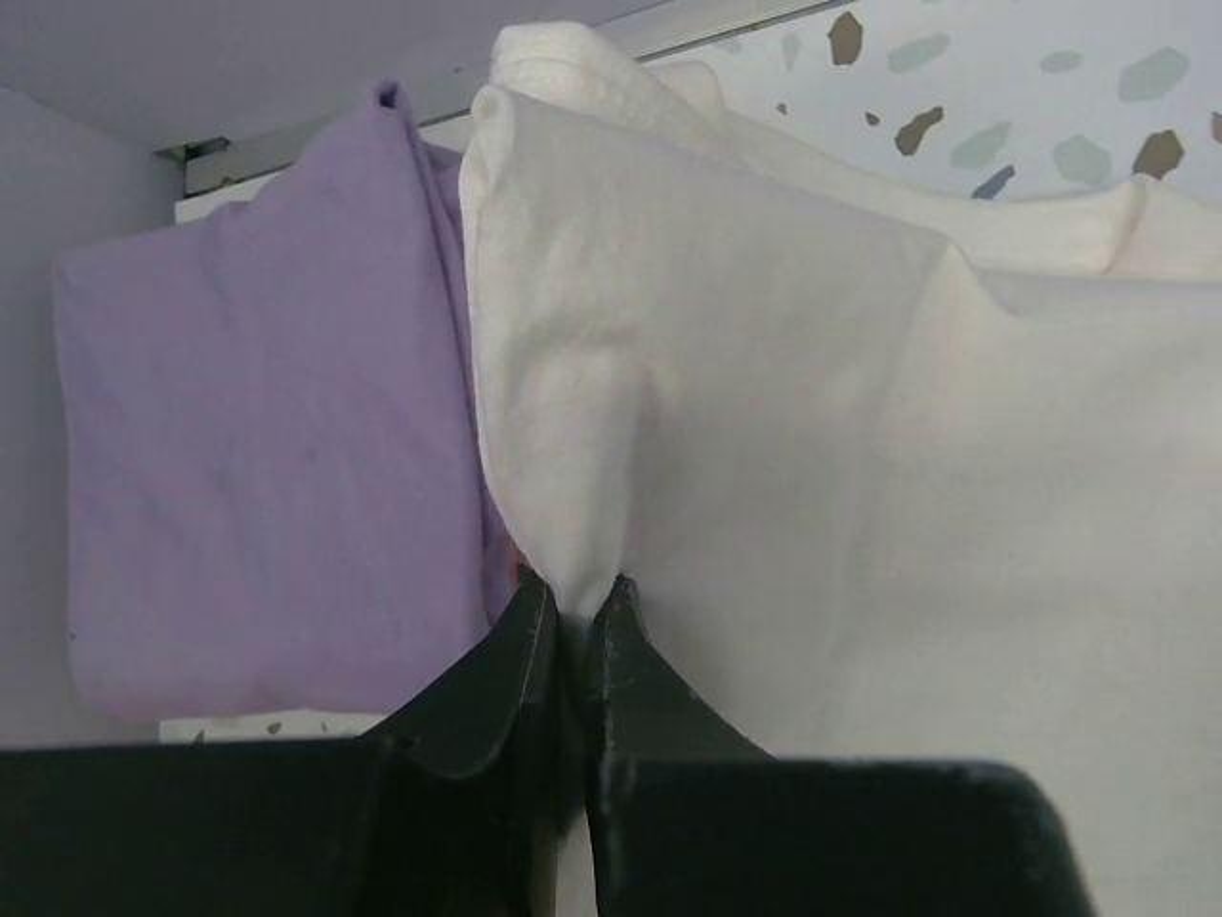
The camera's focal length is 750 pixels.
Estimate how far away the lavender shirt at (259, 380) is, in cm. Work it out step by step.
Real size ≈ 22.5 cm
Edges: (236, 202), (303, 708)
Apparent size = √((303 - 236)² + (708 - 202)²) = 510 px
Depth = focal length × real size / apparent size = 750 × 22.5 / 510 = 33.1 cm
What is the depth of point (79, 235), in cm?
42.3
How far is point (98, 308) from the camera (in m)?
0.373
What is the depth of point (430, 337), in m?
0.275
